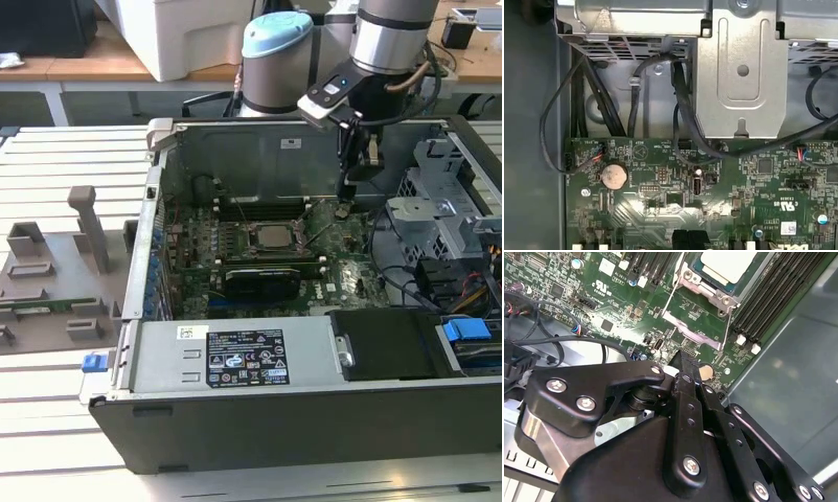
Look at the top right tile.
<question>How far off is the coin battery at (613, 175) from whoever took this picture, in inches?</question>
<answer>Approximately 9.3 inches</answer>
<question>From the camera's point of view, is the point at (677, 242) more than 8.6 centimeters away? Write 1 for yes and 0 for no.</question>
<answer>1</answer>
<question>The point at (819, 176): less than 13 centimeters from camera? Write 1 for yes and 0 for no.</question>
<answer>0</answer>
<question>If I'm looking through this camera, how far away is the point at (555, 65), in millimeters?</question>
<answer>Approximately 222 millimeters</answer>
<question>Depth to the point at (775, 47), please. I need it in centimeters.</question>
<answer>Approximately 15.7 centimeters</answer>
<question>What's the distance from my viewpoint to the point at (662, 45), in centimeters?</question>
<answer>Approximately 18.1 centimeters</answer>
